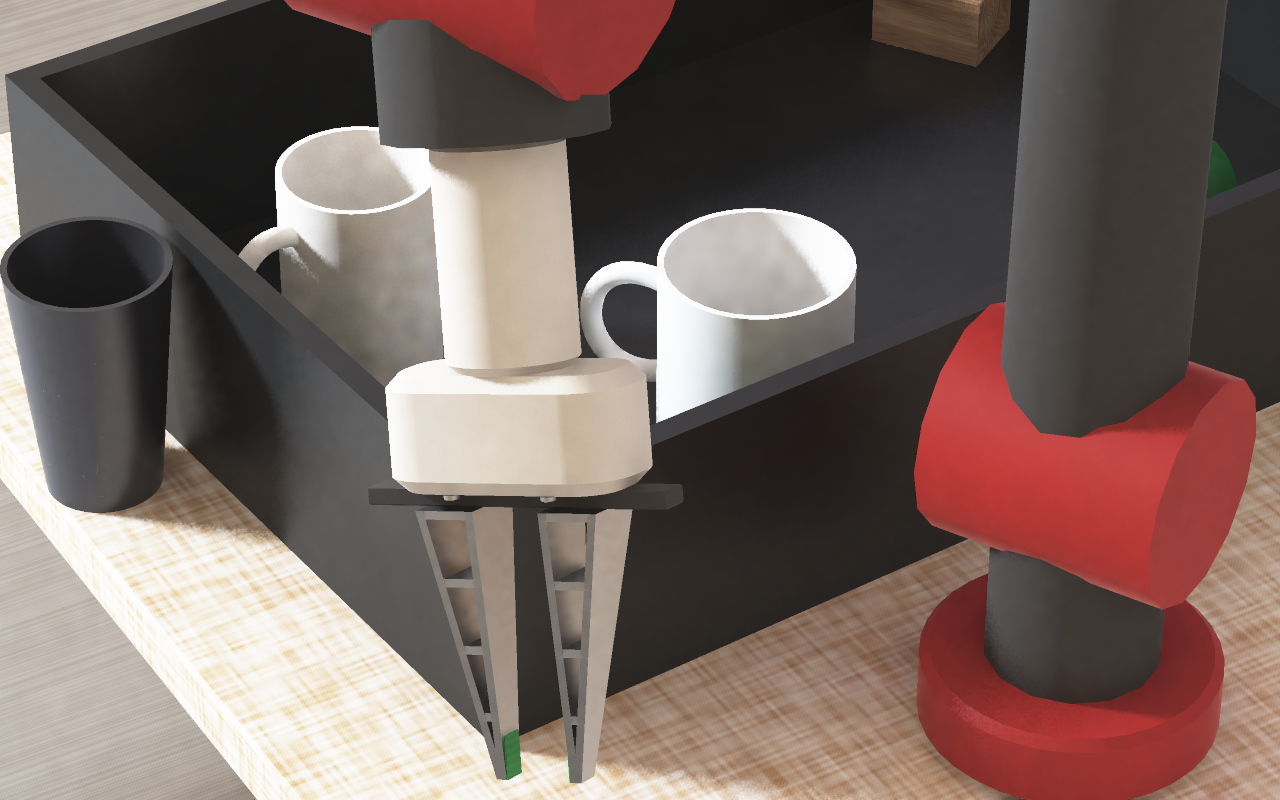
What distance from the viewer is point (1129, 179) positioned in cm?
164.4

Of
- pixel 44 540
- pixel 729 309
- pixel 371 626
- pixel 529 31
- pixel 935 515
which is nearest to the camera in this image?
pixel 529 31

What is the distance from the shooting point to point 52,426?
1.917 m

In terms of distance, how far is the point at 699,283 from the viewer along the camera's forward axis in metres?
1.987

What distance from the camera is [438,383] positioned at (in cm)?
138.9

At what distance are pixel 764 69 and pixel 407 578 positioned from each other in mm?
501

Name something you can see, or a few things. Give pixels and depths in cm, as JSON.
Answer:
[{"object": "cup", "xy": [94, 355], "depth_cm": 188.4}]

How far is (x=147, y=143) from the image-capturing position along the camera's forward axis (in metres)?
2.064

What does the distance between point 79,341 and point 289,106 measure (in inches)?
10.33

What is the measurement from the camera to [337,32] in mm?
2099

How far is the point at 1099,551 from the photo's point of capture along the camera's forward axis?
1714 millimetres

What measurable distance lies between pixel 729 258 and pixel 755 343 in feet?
0.275

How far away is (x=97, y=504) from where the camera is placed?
1940mm

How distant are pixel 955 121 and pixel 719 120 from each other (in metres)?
0.117

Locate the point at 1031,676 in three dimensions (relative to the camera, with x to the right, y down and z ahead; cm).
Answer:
(15.7, 11.1, 178.1)

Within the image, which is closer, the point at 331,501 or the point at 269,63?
the point at 331,501

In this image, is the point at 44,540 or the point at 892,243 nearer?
the point at 892,243

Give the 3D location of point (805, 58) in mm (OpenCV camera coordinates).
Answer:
(84, -173, 2249)
